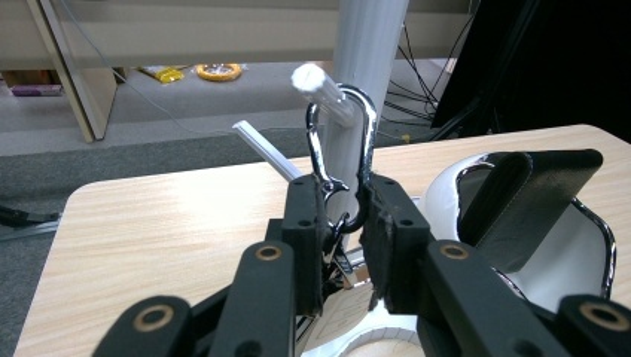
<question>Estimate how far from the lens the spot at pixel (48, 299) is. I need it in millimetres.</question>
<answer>244 millimetres</answer>
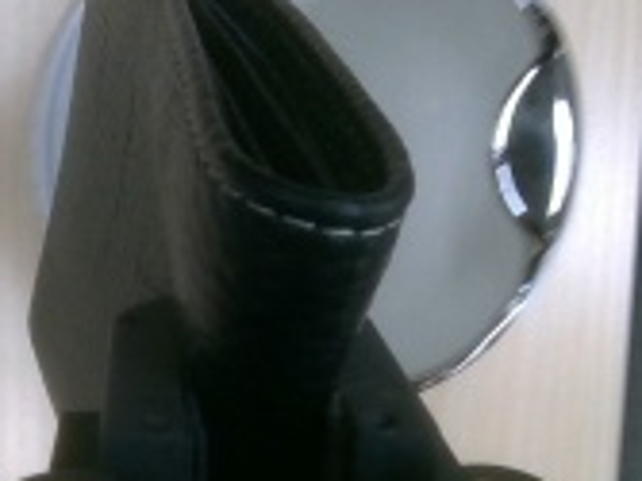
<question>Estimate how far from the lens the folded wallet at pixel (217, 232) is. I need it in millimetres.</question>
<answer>77 millimetres</answer>
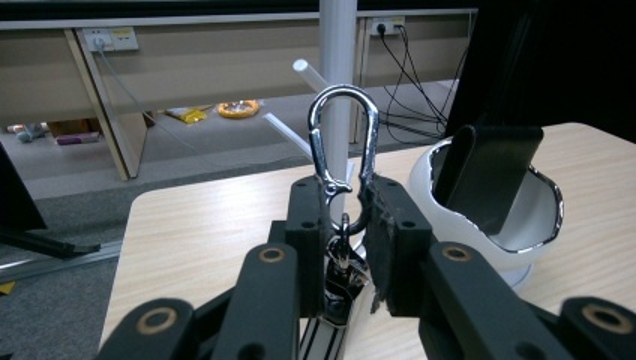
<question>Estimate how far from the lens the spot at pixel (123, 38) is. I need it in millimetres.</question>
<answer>1290 millimetres</answer>
